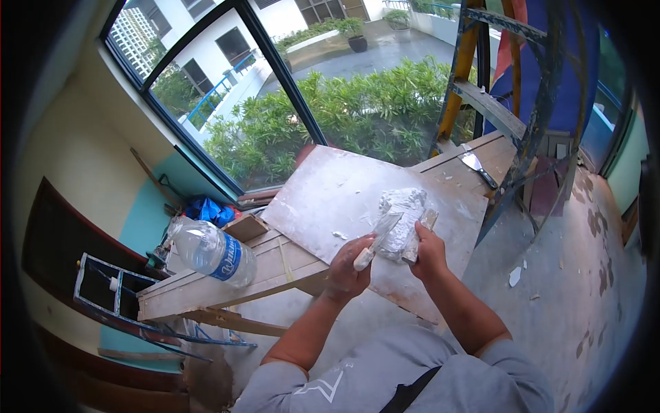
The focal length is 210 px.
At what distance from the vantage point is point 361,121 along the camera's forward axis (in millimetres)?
1795

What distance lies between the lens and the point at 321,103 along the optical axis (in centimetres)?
178.9

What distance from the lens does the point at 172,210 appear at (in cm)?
177.0

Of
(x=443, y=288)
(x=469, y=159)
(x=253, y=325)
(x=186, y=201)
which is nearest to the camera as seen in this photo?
(x=443, y=288)

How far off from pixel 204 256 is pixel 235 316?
386 millimetres

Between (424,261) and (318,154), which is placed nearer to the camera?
(424,261)

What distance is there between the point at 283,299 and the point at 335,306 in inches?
50.43

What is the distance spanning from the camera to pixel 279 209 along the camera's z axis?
82.0cm

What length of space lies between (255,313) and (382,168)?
164.9 cm

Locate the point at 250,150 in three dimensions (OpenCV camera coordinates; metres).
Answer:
(-0.935, -0.640, 2.147)

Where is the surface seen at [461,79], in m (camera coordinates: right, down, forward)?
(0.479, -0.486, 0.574)

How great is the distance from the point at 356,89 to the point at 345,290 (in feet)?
6.293

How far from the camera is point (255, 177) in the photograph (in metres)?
2.266

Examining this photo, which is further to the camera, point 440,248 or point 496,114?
point 496,114

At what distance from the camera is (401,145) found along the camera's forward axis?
176.1cm

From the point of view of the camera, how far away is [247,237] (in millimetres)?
764

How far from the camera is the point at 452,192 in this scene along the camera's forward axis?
619mm

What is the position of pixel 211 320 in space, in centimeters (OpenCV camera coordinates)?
(-57.3, 52.1, 75.4)

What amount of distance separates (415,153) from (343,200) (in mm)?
1246

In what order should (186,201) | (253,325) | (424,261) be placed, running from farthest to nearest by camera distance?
(186,201) > (253,325) > (424,261)

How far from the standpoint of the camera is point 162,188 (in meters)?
1.733

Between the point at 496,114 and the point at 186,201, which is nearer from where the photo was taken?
the point at 496,114

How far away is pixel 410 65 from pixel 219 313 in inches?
97.81
